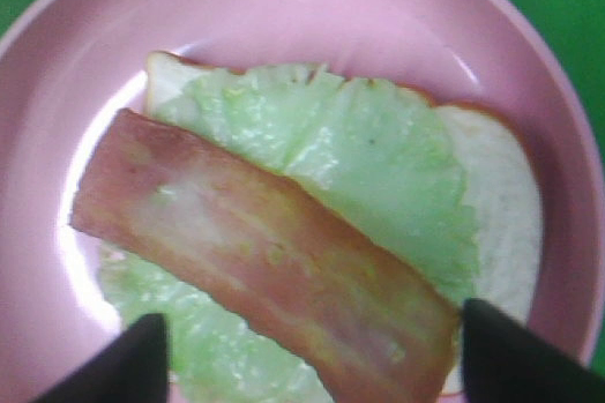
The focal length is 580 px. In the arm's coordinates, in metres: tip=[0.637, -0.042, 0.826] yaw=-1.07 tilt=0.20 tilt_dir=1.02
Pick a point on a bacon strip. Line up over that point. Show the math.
Bacon strip: pixel (231, 226)
Spot straight below the gripper: (318, 277)
Offset right in the image ≈ -0.028 m
Offset up in the image ≈ 0.011 m
Image right, in the arm's axes = (cos(yaw), sin(yaw)) = (cos(-1.07), sin(-1.07)) = (0.480, -0.877)
Image up, in the arm's axes = (-sin(yaw), cos(yaw)) = (0.877, 0.480)
Move = offset right · image right + offset up · image up = -0.028 · (0.480, -0.877) + 0.011 · (0.877, 0.480) = (-0.004, 0.030) m
New position = tip + move = (0.637, -0.042) + (-0.004, 0.030) = (0.633, -0.012) m
Length of the move = √((-0.004)² + 0.030²) = 0.030 m
Lined up already (within 0.02 m)? 0.030 ≥ 0.02, so no
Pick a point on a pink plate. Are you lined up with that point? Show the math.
Pink plate: pixel (390, 9)
Spot straight below the gripper: (318, 277)
Offset right in the image ≈ 0.020 m
Offset up in the image ≈ 0.078 m
Image right, in the arm's axes = (cos(yaw), sin(yaw)) = (cos(-1.07), sin(-1.07)) = (0.480, -0.877)
Image up, in the arm's axes = (-sin(yaw), cos(yaw)) = (0.877, 0.480)
Move = offset right · image right + offset up · image up = 0.020 · (0.480, -0.877) + 0.078 · (0.877, 0.480) = (0.078, 0.020) m
New position = tip + move = (0.637, -0.042) + (0.078, 0.020) = (0.715, -0.022) m
Length of the move = √(0.078² + 0.020²) = 0.081 m
Lined up (within 0.02 m)? 0.081 ≥ 0.02, so no
